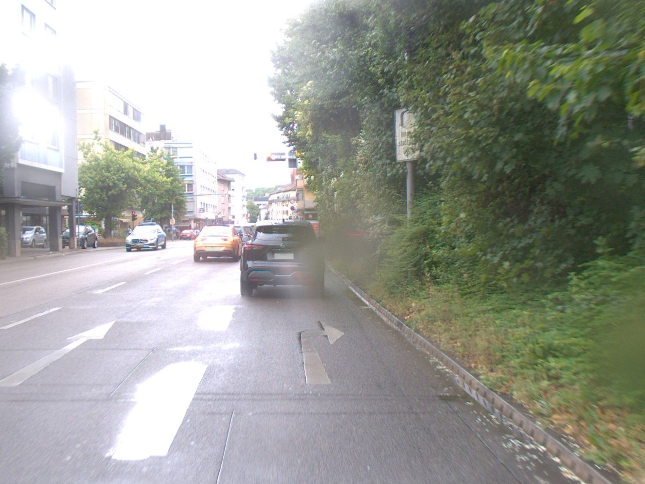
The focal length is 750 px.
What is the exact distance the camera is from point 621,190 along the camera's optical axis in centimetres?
764

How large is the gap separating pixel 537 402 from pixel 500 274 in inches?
76.7

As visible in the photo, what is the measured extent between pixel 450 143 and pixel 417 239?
4.89 metres

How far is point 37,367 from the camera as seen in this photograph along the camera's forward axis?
26.5ft

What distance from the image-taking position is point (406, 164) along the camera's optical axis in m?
13.1

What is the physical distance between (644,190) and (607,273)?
2.86 feet

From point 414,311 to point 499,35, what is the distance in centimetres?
573

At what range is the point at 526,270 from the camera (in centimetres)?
904

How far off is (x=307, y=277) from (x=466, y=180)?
7.01m

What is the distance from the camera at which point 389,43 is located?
37.0 feet

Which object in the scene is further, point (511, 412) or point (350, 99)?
point (350, 99)

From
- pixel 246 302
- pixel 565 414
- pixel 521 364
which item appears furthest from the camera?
pixel 246 302

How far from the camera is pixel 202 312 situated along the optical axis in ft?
43.0

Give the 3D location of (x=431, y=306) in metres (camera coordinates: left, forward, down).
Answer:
(-1.55, 10.68, 0.88)

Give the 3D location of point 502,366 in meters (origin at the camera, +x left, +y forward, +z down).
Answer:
(-1.71, 7.18, 1.13)

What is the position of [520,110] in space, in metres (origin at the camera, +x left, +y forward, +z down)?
(-1.99, 7.56, -1.26)

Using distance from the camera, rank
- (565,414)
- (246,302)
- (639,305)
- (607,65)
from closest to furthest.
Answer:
(607,65) → (639,305) → (565,414) → (246,302)

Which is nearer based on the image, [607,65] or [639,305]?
[607,65]

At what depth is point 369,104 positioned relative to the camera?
13750mm

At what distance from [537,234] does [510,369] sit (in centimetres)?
165

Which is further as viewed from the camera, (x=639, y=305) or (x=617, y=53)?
(x=639, y=305)

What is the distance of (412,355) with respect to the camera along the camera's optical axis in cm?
897

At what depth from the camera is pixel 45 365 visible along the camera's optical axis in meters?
8.11
